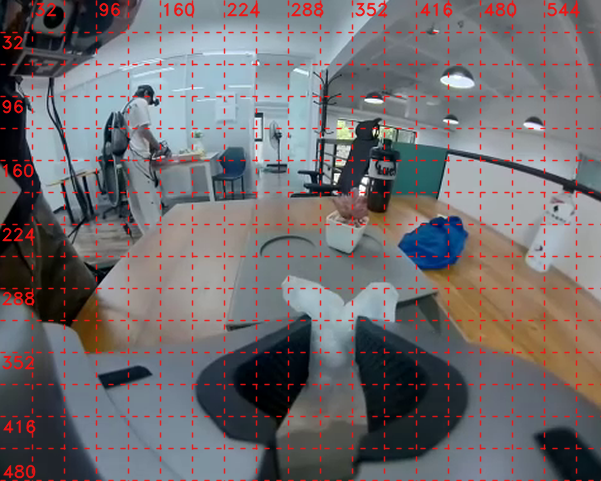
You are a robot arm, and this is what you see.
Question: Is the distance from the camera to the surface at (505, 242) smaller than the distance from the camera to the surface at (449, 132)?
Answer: Yes

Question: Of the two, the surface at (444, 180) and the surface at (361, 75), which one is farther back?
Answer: The surface at (361, 75)

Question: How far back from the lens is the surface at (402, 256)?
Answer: About 0.26 meters

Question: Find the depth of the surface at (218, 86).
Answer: About 2.43 meters

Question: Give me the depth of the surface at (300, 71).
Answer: About 2.82 meters

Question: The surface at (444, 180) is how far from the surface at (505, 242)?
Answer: About 0.38 meters

